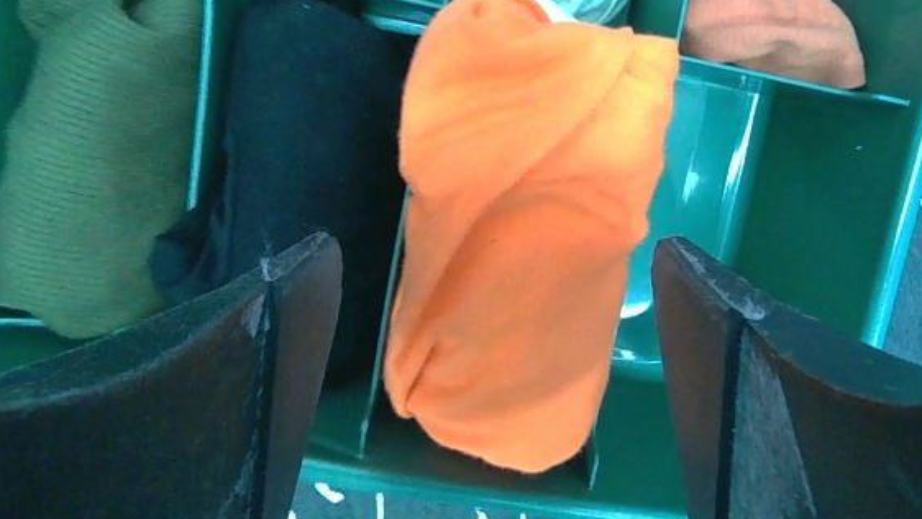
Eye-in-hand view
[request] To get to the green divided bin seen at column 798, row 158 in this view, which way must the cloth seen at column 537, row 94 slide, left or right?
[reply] right
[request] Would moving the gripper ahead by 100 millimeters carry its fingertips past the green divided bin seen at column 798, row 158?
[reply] Yes
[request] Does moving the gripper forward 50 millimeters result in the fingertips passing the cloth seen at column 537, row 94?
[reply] Yes
